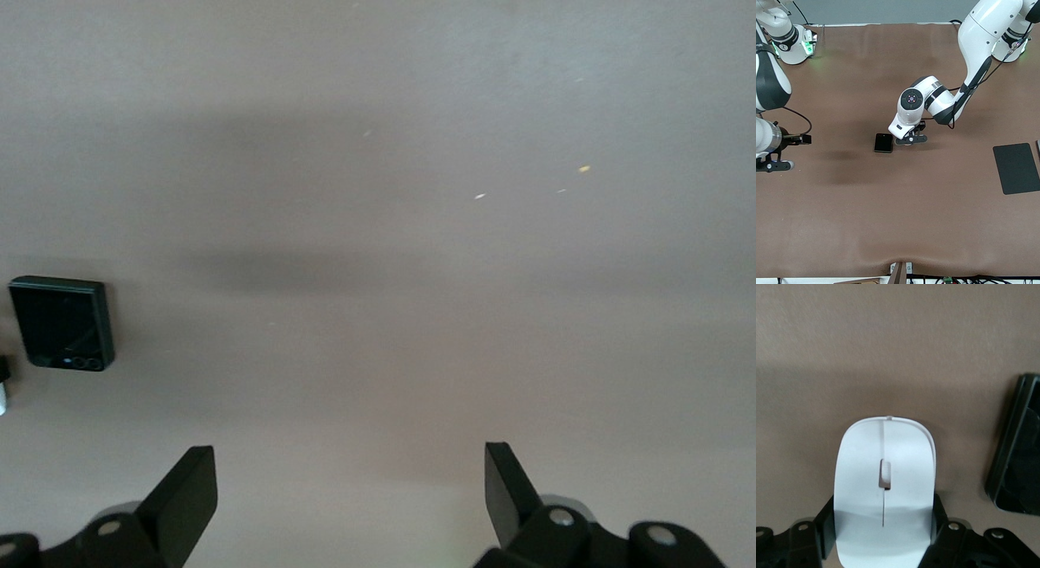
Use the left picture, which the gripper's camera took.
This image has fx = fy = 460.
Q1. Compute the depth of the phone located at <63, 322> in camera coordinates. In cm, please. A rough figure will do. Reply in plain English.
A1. The depth of the phone located at <63, 322> is 39 centimetres.

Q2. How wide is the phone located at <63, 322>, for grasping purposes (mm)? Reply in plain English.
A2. Measured across, the phone located at <63, 322> comes to 77 millimetres.

